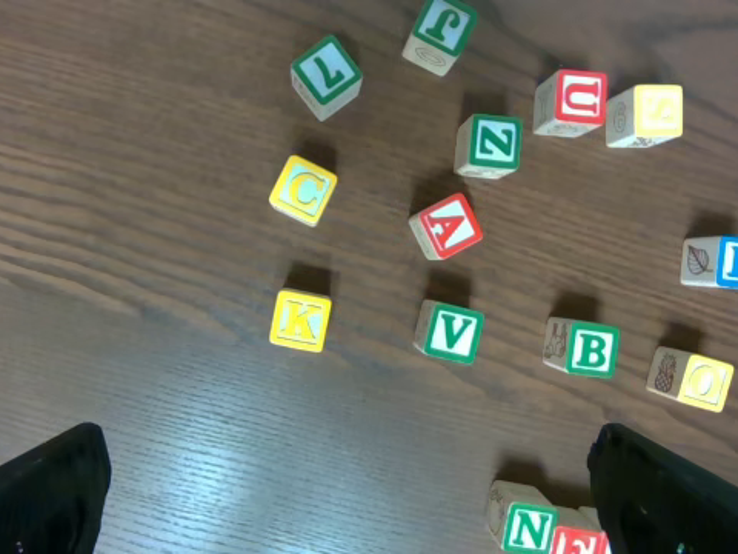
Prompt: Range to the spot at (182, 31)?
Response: 29.4 cm

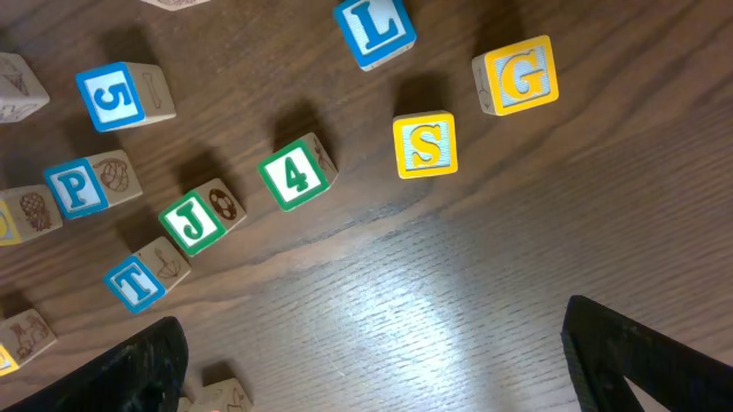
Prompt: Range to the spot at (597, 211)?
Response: 21.8 cm

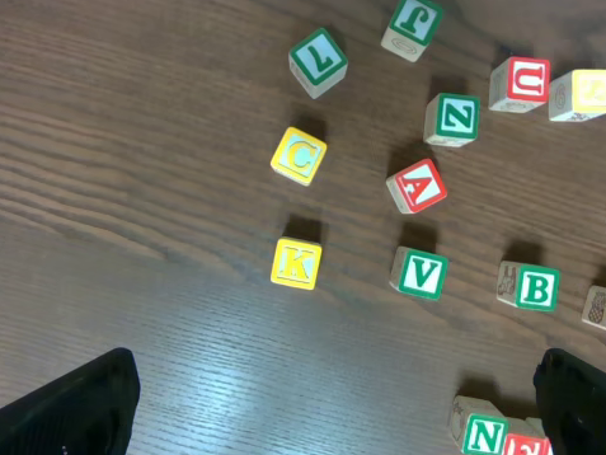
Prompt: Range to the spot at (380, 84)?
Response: 30.6 cm

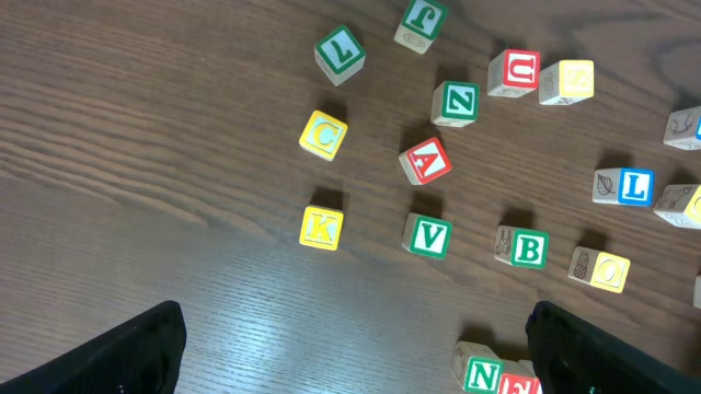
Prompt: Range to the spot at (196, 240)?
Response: 30.1 cm

